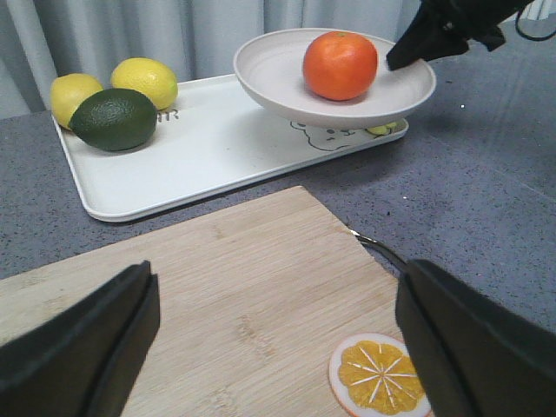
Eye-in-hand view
1. Identify the one closer to the camera: the surface at (x=172, y=333) or the surface at (x=496, y=109).
It's the surface at (x=172, y=333).
2. Tell which is farther away: the surface at (x=235, y=62) or the surface at (x=6, y=109).
The surface at (x=6, y=109) is farther.
3. Can you tell how far the surface at (x=253, y=334) is from the camera?
26.6 centimetres.
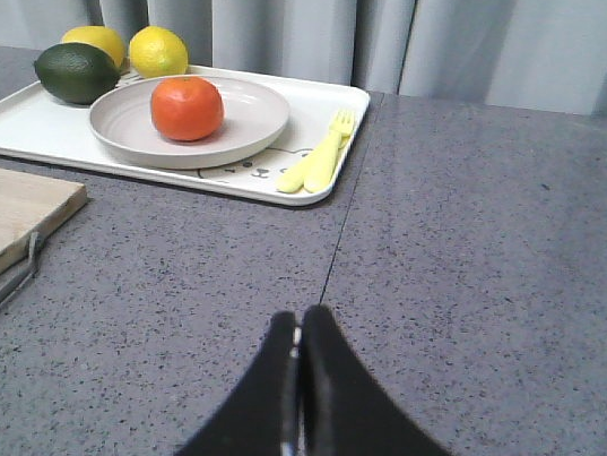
4. Identify the one closer to the camera: the surface at (x=48, y=407) or the surface at (x=3, y=177).
It's the surface at (x=48, y=407).
5. Tell which is farther away: the surface at (x=300, y=112) or the surface at (x=579, y=387).
The surface at (x=300, y=112) is farther.
6. Can you tell how far the surface at (x=606, y=74) is from the camera?
63.0 centimetres.
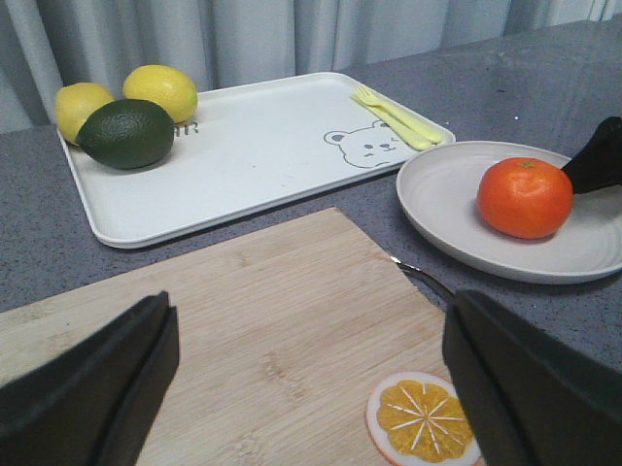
7. Identify the one closer to the camera: the surface at (x=155, y=444) or the surface at (x=302, y=350).
It's the surface at (x=155, y=444).
8. Tell which is farther away: the surface at (x=99, y=371) or the surface at (x=458, y=450).
The surface at (x=458, y=450) is farther.
9. Can you tell how far the surface at (x=218, y=92) is from the camera?
61.8 centimetres.
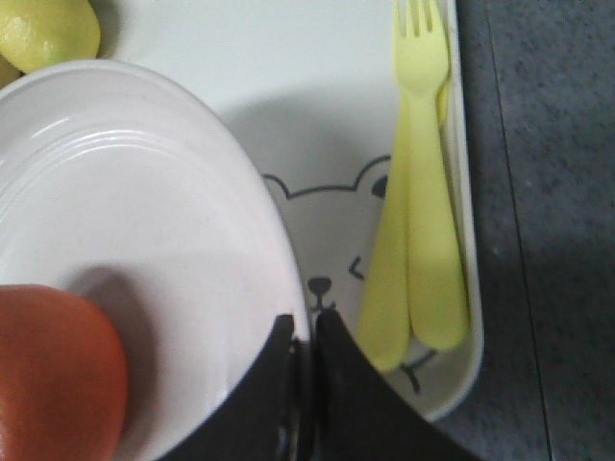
10. Identify the one closer to the camera: the surface at (x=163, y=319) or the surface at (x=550, y=354).
It's the surface at (x=163, y=319).
11. Tell which is farther away: the surface at (x=552, y=286) or the surface at (x=176, y=238).
The surface at (x=552, y=286) is farther.
12. Can you tell how far the surface at (x=267, y=145) is from the camera?
25.2 centimetres.
